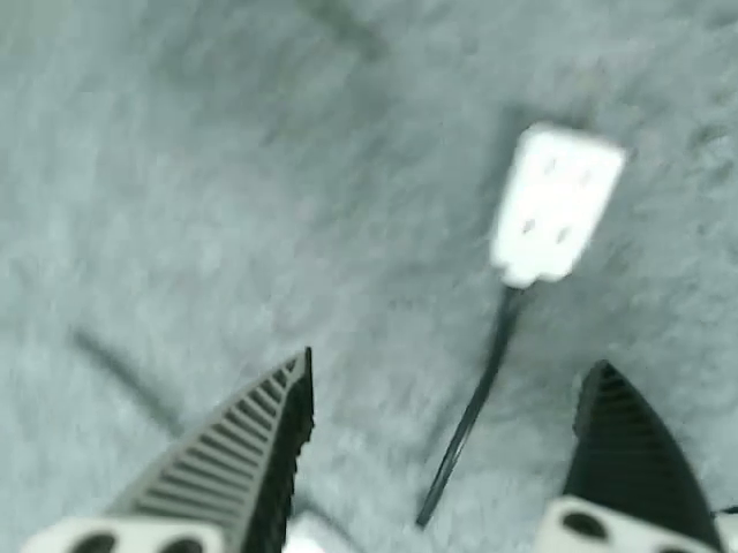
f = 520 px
Relative to point <152, 478>, how far back does point <727, 442> sit? In m, please. Just the number.
0.128
the depth at point <38, 515>? In m, please. Just the number.
0.280
Not the pixel distance, the real one: how far is the white outlet socket located at <556, 206> from point <152, 478>? In m, please. Just the number.
0.143
depth of the white outlet socket located at <556, 206>
In m, please. Just the number.
0.173
what depth is point <217, 118> at
In m, please. Just the number.
0.184
how far away is point <571, 82> from the camera in this shot
In m, please. Just the number.
0.173
